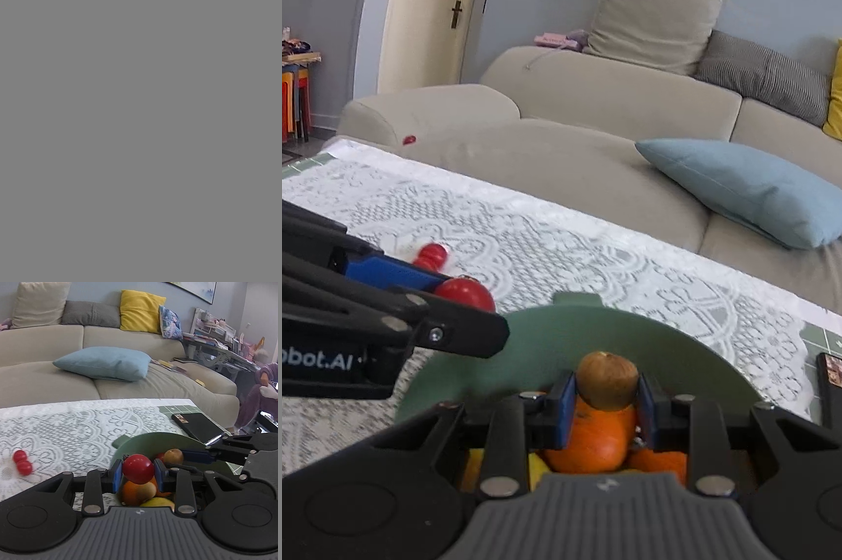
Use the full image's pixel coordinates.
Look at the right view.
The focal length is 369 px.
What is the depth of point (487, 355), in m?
0.130
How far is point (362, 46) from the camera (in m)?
1.524
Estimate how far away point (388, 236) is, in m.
0.386
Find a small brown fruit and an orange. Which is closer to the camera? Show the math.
Small brown fruit: at (607, 379), depth ≈ 13.8 cm
Orange: at (594, 442), depth ≈ 17.5 cm
Compare the depths: 13.8 < 17.5
Closer to the camera: small brown fruit
